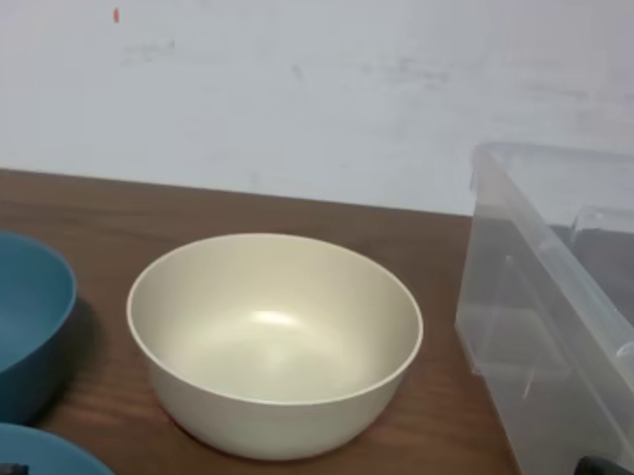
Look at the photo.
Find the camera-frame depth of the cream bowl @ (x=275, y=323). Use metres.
Roughly 0.399 metres.
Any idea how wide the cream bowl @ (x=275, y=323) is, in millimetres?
Roughly 156 millimetres.
